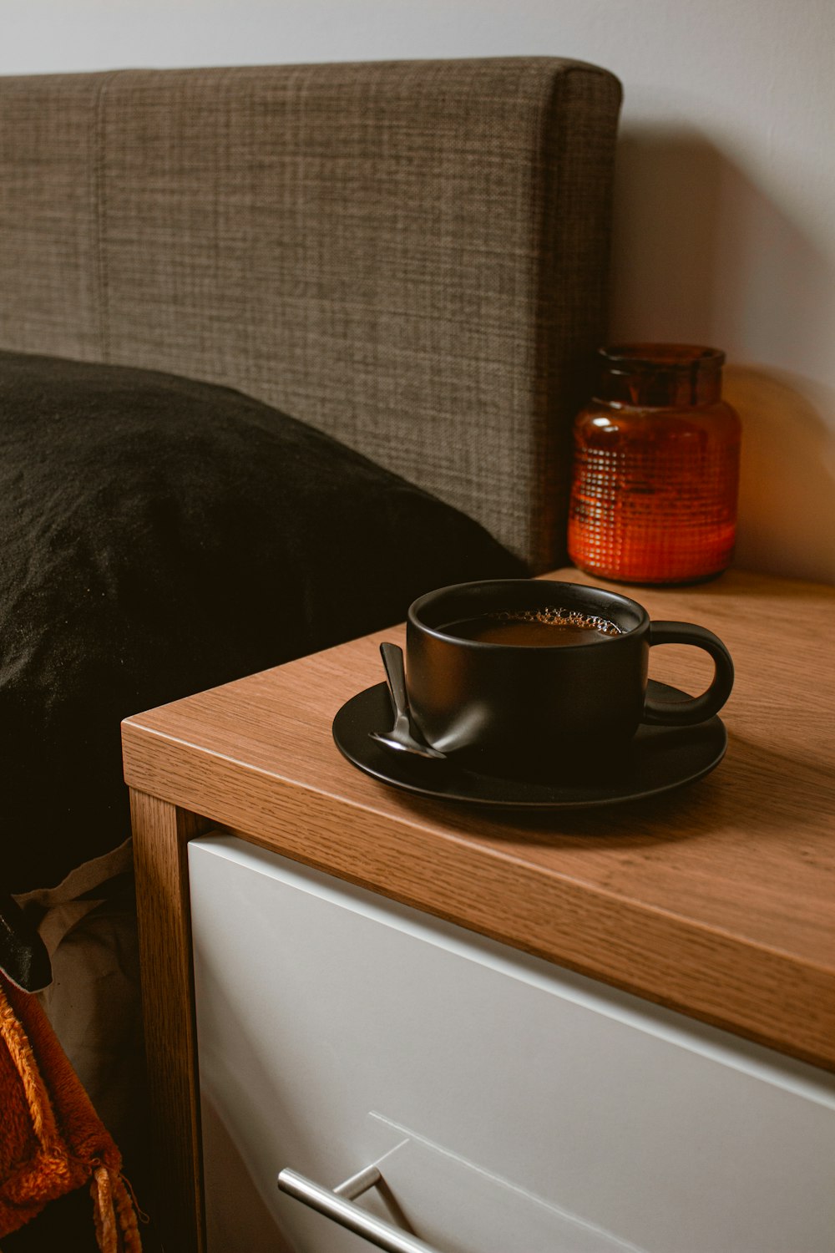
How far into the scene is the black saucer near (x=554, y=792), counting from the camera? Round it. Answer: 64 centimeters
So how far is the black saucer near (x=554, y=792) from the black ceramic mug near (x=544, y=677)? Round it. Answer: 5 centimeters
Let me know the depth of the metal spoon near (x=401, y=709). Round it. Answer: 69 centimeters
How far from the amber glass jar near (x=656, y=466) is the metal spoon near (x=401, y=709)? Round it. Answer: 29 centimeters
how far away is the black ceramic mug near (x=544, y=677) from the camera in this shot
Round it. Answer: 63 centimeters
